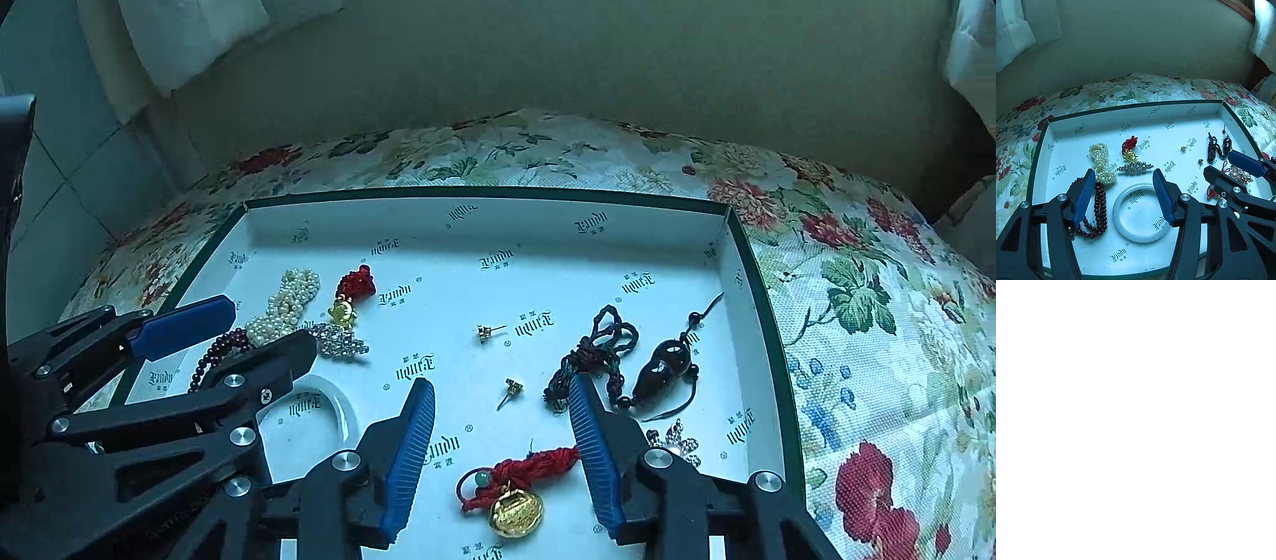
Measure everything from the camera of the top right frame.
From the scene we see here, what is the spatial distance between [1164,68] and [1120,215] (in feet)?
1.509

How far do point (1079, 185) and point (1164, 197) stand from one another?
0.063m

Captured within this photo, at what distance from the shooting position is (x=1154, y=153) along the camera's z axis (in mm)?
185

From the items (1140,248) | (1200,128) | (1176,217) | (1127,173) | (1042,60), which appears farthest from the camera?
(1042,60)

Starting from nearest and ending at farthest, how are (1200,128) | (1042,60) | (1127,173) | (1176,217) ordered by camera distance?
(1176,217) → (1127,173) → (1200,128) → (1042,60)

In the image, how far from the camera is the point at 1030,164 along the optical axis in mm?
165

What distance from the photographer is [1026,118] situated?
26.2cm

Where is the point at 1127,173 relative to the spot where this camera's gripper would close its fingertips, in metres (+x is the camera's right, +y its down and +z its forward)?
(0.001, 0.009, 0.035)

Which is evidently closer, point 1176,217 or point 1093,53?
point 1176,217

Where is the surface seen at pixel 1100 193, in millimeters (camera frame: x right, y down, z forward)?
(-39, 60, 137)

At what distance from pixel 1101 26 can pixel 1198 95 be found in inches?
13.40

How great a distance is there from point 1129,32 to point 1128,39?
0.073 ft

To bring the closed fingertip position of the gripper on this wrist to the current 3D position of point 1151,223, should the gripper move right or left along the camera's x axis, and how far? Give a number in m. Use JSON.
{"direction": "right", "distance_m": 0.031}

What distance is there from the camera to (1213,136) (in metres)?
0.200

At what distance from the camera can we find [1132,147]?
187mm

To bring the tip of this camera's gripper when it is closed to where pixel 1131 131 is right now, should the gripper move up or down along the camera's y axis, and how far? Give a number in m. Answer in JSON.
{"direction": "up", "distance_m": 0.047}

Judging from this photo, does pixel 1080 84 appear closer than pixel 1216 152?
No

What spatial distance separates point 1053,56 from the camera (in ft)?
0.933

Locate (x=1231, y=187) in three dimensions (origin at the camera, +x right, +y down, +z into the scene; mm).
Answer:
(83, 40, 87)

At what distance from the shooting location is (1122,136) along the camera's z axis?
20.2 cm

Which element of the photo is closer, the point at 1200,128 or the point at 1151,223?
the point at 1151,223

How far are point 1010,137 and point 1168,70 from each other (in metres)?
0.532

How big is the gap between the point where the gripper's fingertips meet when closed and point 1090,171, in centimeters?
3.5

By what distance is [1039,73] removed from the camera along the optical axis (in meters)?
0.299

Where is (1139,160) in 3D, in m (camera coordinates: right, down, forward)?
(0.004, 0.028, 0.176)

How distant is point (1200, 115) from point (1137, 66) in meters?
0.279

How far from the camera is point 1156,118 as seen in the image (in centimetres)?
22.1
